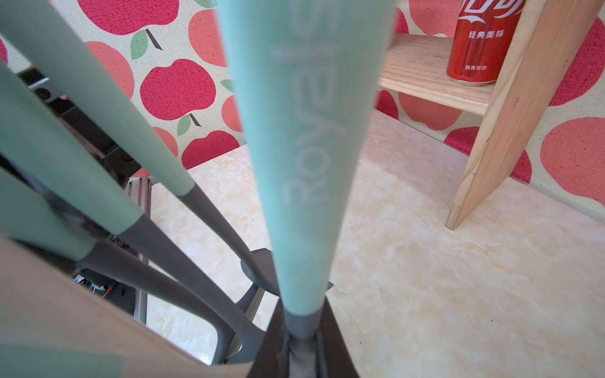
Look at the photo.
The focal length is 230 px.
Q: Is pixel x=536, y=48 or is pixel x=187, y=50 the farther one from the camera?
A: Pixel x=187, y=50 is further.
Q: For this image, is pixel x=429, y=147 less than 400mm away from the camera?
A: nope
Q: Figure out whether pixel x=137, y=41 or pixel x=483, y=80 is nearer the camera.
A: That would be pixel x=483, y=80.
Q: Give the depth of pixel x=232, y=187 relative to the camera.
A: It's roughly 578mm from the lens.
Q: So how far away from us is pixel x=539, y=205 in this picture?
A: It's roughly 398mm from the lens.
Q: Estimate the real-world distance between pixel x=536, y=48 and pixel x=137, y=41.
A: 704mm
